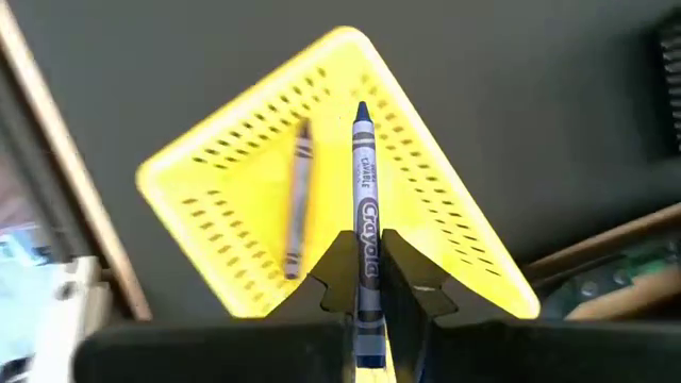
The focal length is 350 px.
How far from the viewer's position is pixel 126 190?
0.208 m

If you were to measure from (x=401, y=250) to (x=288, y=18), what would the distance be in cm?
16.4

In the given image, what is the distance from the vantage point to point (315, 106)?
19.4 cm

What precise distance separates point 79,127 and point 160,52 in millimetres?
65

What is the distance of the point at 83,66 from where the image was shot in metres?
0.197

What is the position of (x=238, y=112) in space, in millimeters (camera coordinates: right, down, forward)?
(-42, -33, 146)

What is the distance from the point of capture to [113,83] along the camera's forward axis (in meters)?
0.199

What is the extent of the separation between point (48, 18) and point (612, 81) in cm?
33.3

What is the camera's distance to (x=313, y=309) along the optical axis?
6.4cm

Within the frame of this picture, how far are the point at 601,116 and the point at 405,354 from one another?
21.9 centimetres

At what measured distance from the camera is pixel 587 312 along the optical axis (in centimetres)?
21.4

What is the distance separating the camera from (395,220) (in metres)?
0.214

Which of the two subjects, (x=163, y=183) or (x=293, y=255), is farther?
(x=293, y=255)

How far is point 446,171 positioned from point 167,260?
0.174 m

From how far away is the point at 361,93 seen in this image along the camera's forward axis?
0.177 meters

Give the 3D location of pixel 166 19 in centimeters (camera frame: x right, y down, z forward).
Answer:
(-9.7, -9.7, 19.5)

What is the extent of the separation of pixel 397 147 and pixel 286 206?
75 millimetres

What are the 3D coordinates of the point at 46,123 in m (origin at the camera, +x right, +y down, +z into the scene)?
(-0.169, -0.039, 0.199)

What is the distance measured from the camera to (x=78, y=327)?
7.15 inches

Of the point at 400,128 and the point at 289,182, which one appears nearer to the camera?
the point at 400,128

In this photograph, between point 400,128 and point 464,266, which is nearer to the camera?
point 400,128
